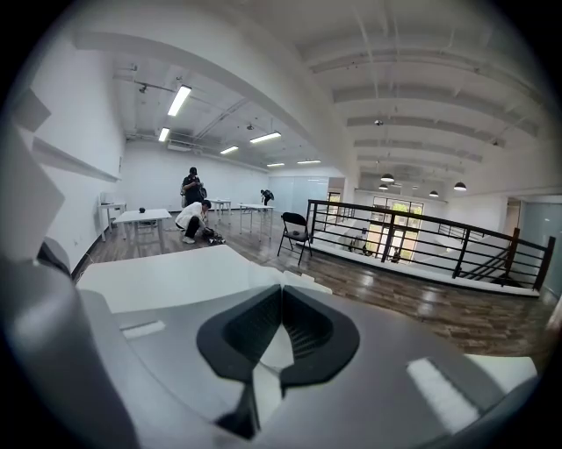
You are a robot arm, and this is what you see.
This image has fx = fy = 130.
What's the depth to the spot at x=241, y=186?
A. 1051 centimeters
B. 603 centimeters
=> B
Say the depth of the spot at x=192, y=118.
A. 162 centimeters
B. 89 centimeters
C. 540 centimeters
D. 295 centimeters
=> D
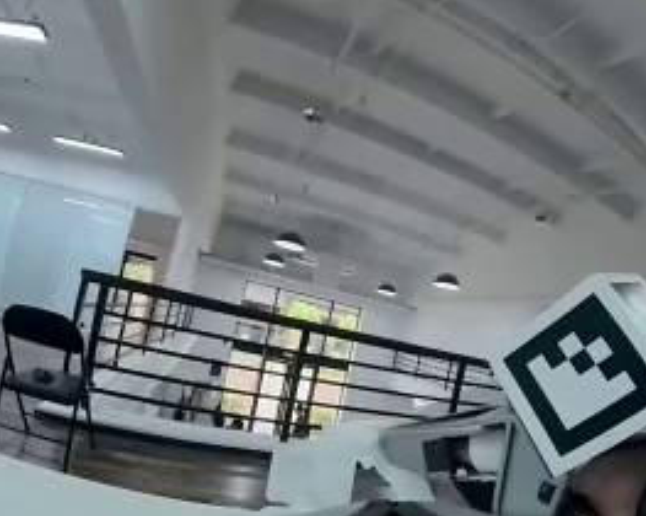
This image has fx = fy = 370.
What's the depth to the spot at x=298, y=138?
A. 1847 centimeters
B. 543 centimeters
C. 1002 centimeters
=> B
Say the depth of the spot at x=389, y=222.
A. 137 centimeters
B. 1335 centimeters
C. 625 centimeters
D. 292 centimeters
=> C
